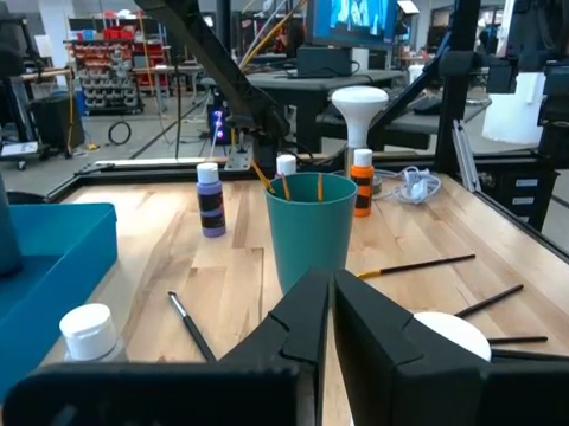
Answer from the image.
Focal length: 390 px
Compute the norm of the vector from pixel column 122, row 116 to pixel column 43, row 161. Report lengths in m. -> approx. 1.223 m
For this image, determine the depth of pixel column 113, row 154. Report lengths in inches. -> approx. 140.2 in
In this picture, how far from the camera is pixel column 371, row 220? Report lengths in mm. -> approx. 568 mm
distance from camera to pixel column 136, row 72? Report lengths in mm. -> approx. 4283 mm
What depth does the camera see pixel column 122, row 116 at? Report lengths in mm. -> approx. 4520 mm
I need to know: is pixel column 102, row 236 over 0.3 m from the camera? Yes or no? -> yes
